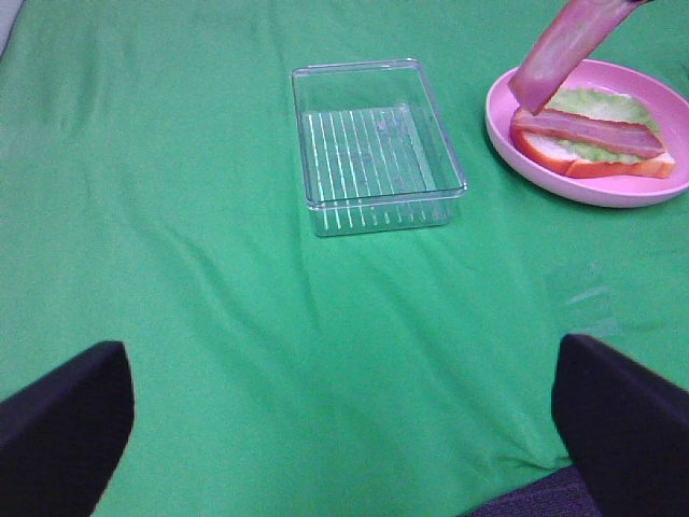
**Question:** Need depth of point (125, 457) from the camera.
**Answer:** 0.345m

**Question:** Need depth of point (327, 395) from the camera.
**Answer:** 0.371m

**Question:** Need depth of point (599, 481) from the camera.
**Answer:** 0.104m

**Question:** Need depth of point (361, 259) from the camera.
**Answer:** 0.448m

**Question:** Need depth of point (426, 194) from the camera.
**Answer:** 0.432m

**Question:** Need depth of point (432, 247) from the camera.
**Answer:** 0.456m

